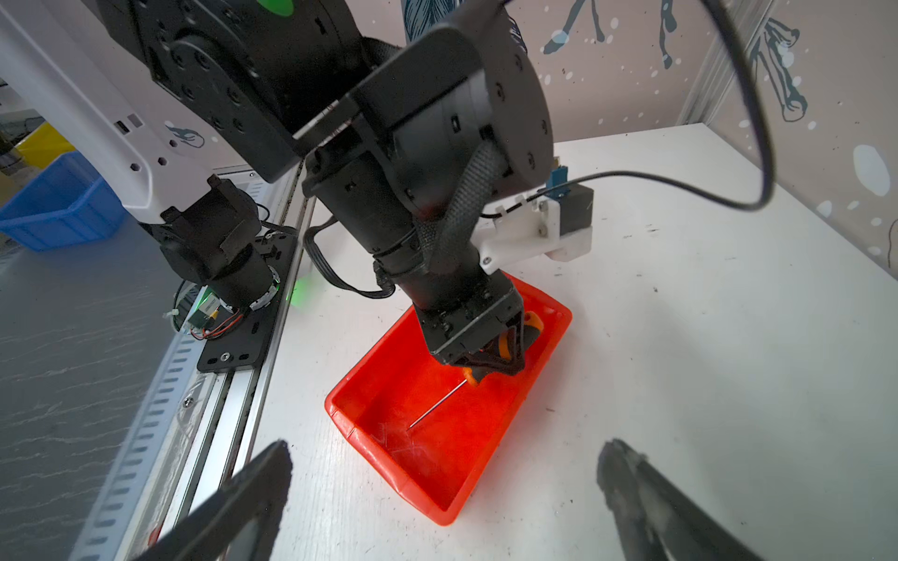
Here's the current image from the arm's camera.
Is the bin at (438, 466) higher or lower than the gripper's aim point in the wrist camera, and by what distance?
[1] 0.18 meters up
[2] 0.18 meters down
[2] 0.18 meters down
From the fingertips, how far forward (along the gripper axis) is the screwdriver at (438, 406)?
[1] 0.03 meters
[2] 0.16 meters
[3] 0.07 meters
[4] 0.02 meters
[2] 0.16 meters
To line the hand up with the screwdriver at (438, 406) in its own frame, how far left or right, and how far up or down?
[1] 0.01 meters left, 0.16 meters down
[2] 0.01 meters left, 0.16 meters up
[1] 0.01 meters left, 0.16 meters down
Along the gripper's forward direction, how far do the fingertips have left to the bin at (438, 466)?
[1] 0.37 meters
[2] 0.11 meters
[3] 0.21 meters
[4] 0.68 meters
[2] 0.11 meters
